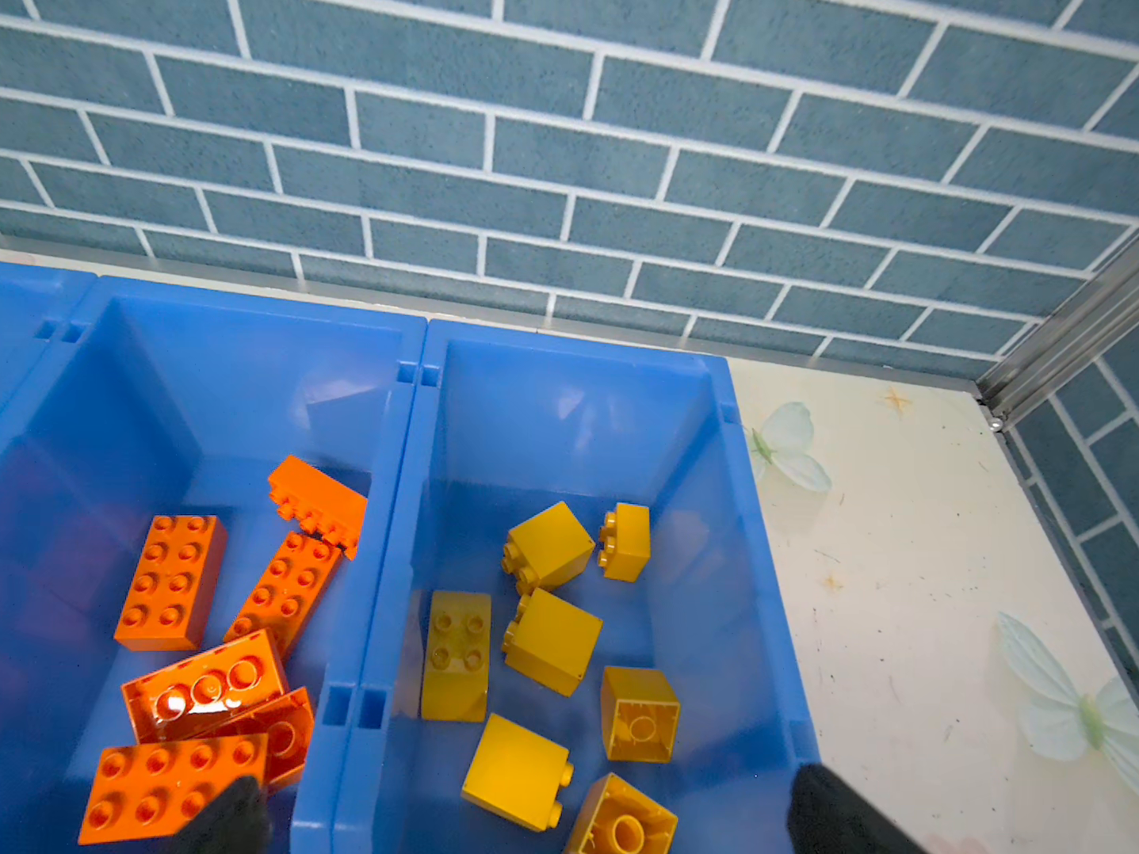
- Relative position in the image: is the yellow brick near <517, 774> right or left of the orange brick near <169, 602>?
= right
- Would the gripper, opening to 6.2 centimetres, be wide enough for the yellow brick near <517, 774>?
= yes
- To be placed on the yellow brick near <517, 774>, does the orange brick near <169, 602> have to go down or up in the frame?
= down
